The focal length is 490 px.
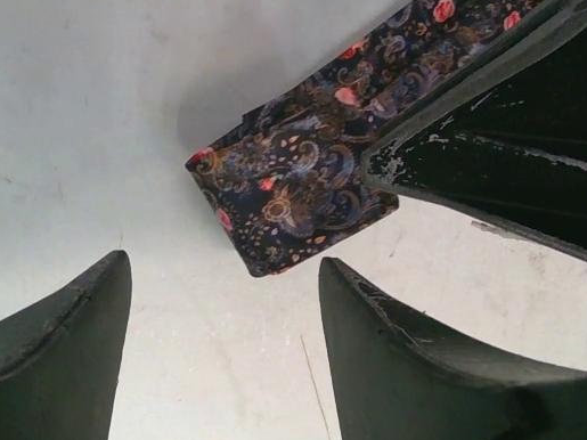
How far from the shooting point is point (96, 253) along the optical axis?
0.19 meters

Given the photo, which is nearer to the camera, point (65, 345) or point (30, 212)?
point (65, 345)

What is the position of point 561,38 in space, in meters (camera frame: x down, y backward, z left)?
(-0.041, -0.117, -0.059)

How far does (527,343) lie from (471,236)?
79 mm

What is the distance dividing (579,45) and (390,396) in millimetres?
90

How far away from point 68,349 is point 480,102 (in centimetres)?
11.8

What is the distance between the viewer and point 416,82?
0.757ft

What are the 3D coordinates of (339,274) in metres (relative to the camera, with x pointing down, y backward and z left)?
(0.014, -0.128, -0.011)

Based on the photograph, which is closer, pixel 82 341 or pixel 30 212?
pixel 82 341

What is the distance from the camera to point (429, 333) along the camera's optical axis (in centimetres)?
9.2

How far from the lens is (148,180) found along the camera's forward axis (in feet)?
0.64

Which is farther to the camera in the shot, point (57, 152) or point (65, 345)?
point (57, 152)

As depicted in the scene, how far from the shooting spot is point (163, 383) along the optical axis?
210 millimetres

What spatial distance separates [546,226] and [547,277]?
0.591 ft

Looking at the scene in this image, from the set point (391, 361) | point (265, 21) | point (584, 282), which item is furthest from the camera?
point (584, 282)

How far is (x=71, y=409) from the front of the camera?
92 mm

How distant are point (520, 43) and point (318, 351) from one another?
16.2 centimetres

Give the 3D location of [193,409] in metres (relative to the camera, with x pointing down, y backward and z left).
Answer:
(0.085, -0.217, 0.046)

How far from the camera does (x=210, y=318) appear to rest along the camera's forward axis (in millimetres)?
215

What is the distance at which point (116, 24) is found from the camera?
18.2cm

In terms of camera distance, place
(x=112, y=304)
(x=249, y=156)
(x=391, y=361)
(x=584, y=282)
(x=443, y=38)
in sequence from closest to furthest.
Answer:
(x=391, y=361) → (x=112, y=304) → (x=249, y=156) → (x=443, y=38) → (x=584, y=282)

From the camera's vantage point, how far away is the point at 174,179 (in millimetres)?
200
